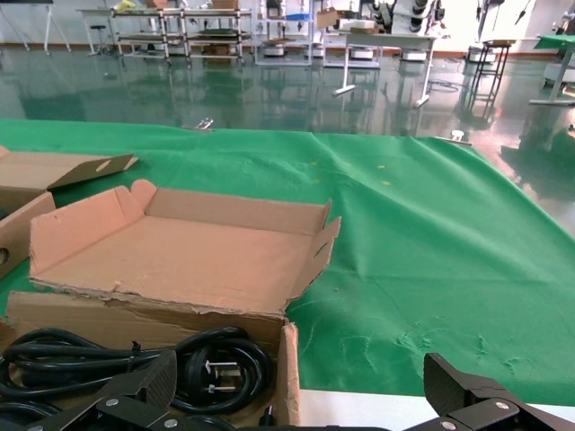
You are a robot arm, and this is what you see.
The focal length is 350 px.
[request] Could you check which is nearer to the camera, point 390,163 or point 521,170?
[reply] point 390,163
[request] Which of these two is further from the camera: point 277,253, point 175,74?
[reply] point 175,74
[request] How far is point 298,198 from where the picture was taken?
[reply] 491 millimeters
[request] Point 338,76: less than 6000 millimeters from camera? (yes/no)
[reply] yes
